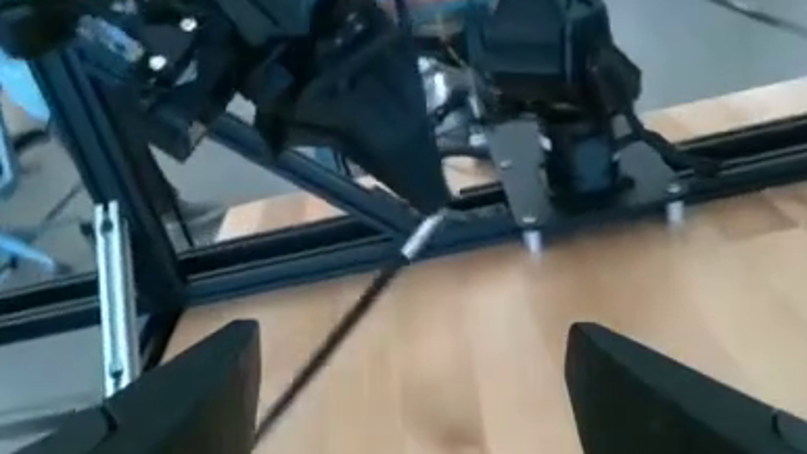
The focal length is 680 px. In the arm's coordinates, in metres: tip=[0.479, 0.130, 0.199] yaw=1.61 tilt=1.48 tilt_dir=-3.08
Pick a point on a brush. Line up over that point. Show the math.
Brush: pixel (316, 356)
Where the gripper would land: below the image
Gap right in the image ≈ -0.098 m
Gap up in the image ≈ 0.300 m
Image right, in the arm's axes = (cos(yaw), sin(yaw)) = (cos(1.61), sin(1.61)) = (-0.039, 0.999)
Image up, in the arm's axes = (-sin(yaw), cos(yaw)) = (-0.999, -0.039)
Move = gap right × image right + gap up × image up = -0.098 × (-0.039, 0.999) + 0.300 × (-0.999, -0.039) = (-0.296, -0.110) m
Target = tip + move = (0.479, 0.130) + (-0.296, -0.110) = (0.183, 0.020) m
Distance to move = √((-0.296)² + (-0.110)²) = 0.316 m
Lined up before moving (within 0.02 m)? 0.316 ≥ 0.02, so no
